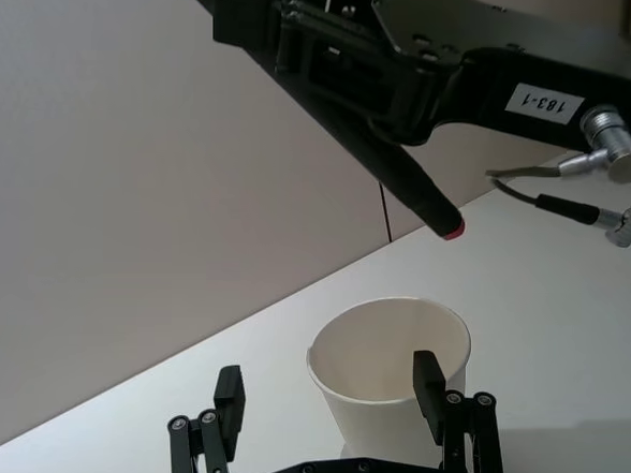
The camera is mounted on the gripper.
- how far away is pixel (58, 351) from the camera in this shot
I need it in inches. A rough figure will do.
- Around 15in
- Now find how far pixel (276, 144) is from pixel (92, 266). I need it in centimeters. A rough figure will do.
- Around 22cm
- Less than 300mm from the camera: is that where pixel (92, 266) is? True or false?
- False
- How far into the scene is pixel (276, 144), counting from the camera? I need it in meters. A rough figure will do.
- Around 0.46m
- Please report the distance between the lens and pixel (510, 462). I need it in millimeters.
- Around 275mm
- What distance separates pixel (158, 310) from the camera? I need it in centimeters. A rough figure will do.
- Around 43cm
